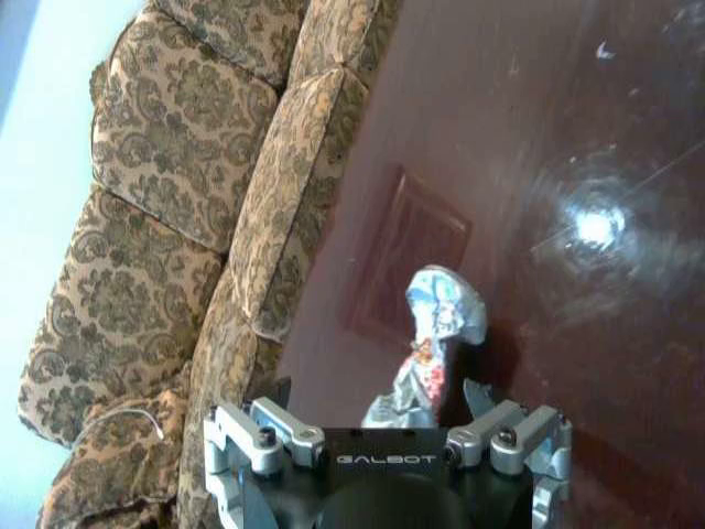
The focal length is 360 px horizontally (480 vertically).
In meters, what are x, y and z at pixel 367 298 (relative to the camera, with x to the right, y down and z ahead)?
(0.012, 0.022, 0.382)

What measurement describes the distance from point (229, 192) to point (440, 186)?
3.821 ft

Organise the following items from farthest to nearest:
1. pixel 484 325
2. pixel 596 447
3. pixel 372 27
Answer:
pixel 372 27 → pixel 484 325 → pixel 596 447

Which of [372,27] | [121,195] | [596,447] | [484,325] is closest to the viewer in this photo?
[596,447]

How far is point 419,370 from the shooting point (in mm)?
232

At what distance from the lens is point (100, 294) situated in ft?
4.24

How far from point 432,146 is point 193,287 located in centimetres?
122.2

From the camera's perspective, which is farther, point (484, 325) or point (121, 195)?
point (121, 195)

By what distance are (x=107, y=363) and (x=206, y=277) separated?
0.43m

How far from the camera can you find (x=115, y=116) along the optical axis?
1.25m

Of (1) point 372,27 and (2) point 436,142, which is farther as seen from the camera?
(1) point 372,27

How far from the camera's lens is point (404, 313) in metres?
0.32

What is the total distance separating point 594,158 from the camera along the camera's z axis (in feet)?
0.68

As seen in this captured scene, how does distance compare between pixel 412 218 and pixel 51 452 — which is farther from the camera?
pixel 51 452

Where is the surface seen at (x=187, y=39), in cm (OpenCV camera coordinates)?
(-59.9, -62.1, 127.0)

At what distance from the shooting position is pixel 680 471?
0.14 m

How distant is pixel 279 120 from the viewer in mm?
1188

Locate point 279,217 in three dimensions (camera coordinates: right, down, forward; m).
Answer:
(-0.190, -0.100, 0.892)

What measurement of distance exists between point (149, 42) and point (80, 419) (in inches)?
41.59

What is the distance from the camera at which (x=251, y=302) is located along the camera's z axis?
35.90 inches

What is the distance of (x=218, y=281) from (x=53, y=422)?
70.6 cm

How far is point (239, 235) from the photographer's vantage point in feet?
4.02

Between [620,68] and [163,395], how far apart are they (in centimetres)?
137.4
